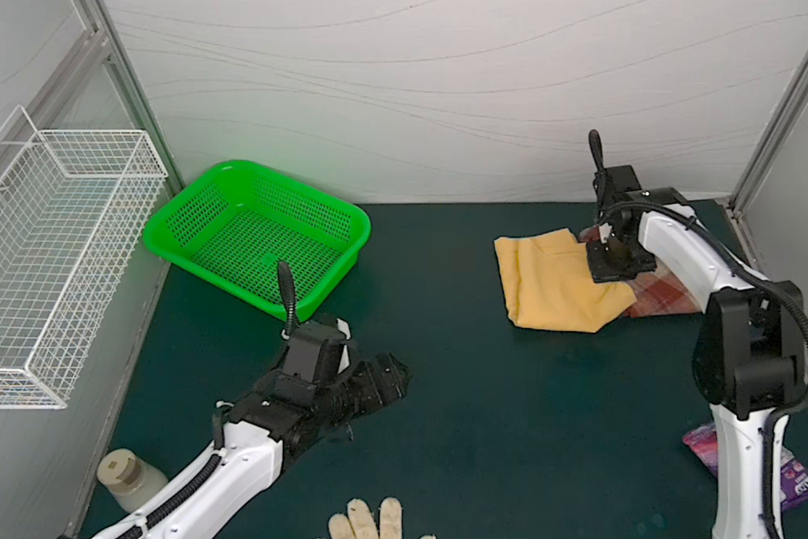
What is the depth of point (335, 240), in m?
1.161
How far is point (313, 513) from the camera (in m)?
0.835
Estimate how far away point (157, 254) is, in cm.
104.5
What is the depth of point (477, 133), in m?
1.152
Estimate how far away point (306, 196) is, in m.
1.143
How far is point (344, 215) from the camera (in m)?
1.119
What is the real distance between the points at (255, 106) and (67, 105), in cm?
31.1
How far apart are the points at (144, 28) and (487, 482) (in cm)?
91.5
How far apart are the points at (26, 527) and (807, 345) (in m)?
0.966
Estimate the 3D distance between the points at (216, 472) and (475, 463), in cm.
46.4
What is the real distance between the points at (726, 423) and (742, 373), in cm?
6.1
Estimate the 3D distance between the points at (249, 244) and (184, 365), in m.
0.272
